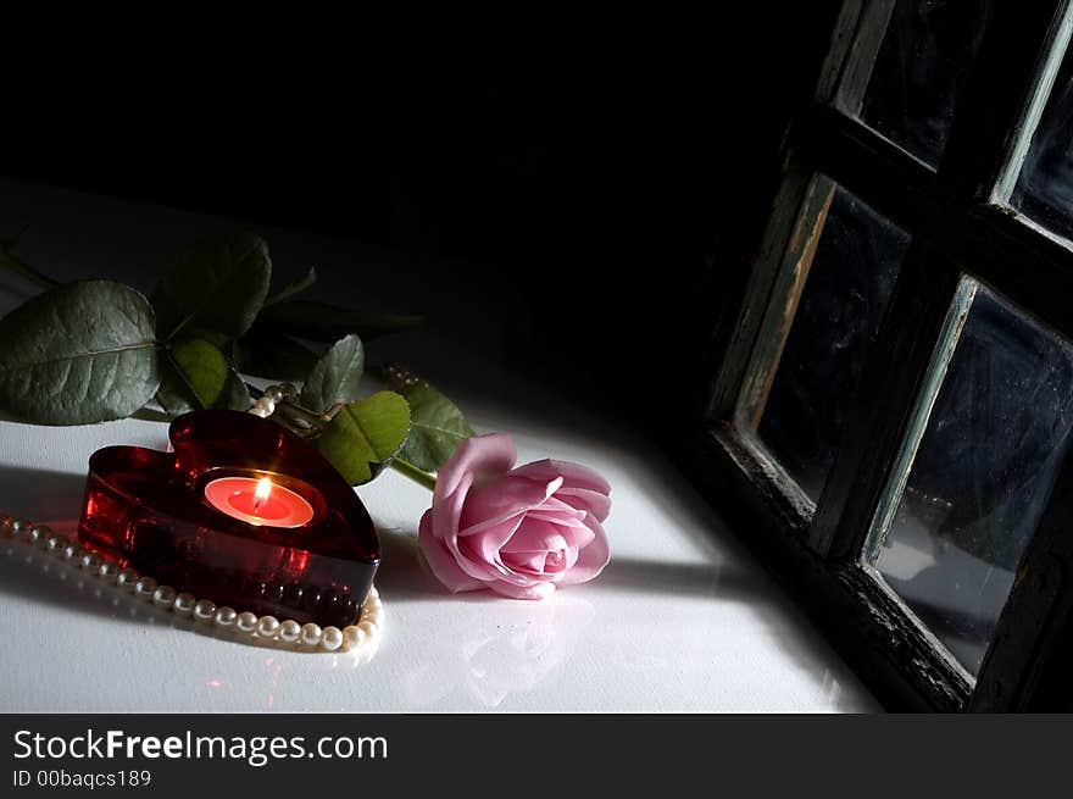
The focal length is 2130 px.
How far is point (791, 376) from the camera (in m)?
0.88
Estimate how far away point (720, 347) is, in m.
0.91
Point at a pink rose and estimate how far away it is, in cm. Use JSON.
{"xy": [515, 521], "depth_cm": 72.9}
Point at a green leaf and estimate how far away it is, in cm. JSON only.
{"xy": [331, 321], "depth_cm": 88.3}
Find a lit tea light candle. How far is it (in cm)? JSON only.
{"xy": [259, 501], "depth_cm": 72.2}
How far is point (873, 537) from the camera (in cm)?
79.5
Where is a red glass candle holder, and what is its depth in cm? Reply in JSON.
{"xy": [218, 537], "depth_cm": 69.8}
